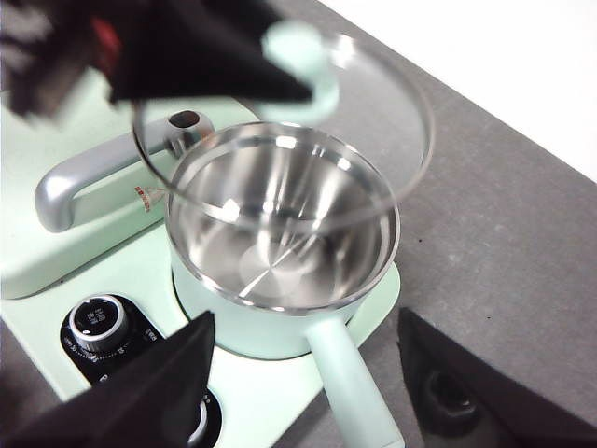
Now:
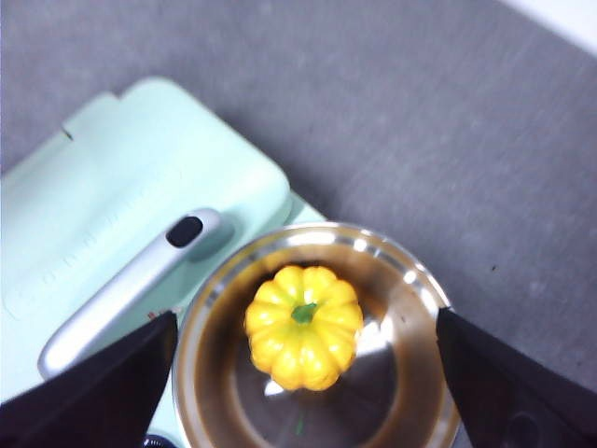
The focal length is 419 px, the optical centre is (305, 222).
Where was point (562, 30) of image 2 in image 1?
[474, 96]
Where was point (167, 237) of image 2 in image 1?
[169, 120]
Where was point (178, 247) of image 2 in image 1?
[176, 127]
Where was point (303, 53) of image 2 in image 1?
hidden
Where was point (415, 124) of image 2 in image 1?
[363, 136]
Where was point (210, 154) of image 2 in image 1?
hidden
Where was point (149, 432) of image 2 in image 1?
[113, 297]
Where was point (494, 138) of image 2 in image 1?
[423, 154]
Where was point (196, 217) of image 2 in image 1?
[195, 113]
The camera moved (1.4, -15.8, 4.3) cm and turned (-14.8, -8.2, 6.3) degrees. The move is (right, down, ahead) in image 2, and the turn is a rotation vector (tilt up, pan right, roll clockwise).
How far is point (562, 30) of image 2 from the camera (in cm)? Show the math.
Same point in image 1: (474, 96)
Lens distortion: small
Without the rotation = (474, 96) rotated by (14.8, 8.2, -6.3) degrees = (553, -78)
Parallax in y = -78 - 30 = -108 px
Pixels from centre = -78 - 222 = -300 px
Depth = (focal length * move down - pixels from centre * move ahead) / parallax = (419 * (-15.8) - (-300) * 4.3) / (-108) = (-6620.2 - (-1290)) / (-108) = -5330.2 / (-108) = 49.4 cm
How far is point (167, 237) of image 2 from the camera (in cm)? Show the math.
Same point in image 1: (169, 120)
Lens distortion: small
Without the rotation = (169, 120) rotated by (14.8, 8.2, -6.3) degrees = (206, 16)
Parallax in y = 16 - 237 = -221 px
Pixels from centre = 16 - 222 = -206 px
Depth = (focal length * move down - pixels from centre * move ahead) / parallax = (419 * (-15.8) - (-206) * 4.3) / (-221) = (-6620.2 - (-885.8)) / (-221) = -5734.4 / (-221) = 25.9 cm
